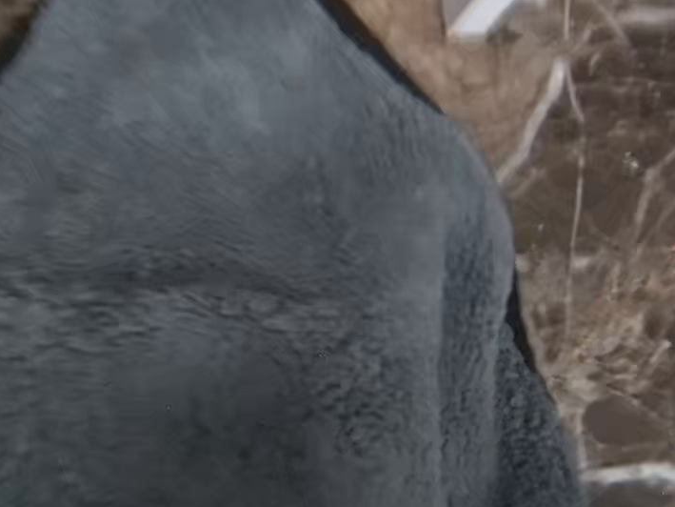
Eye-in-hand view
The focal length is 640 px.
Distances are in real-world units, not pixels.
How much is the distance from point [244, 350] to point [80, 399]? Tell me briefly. About 1.3 inches.
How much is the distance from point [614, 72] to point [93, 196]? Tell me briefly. About 5.6 inches.
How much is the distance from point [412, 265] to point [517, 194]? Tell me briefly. About 2.1 inches.
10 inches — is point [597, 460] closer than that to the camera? Yes.
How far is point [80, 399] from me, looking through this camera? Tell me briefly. Roughly 4.4 inches from the viewpoint.
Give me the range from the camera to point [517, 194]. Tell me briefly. 7.1 inches.
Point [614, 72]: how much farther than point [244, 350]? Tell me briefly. Depth difference is 3.0 inches.
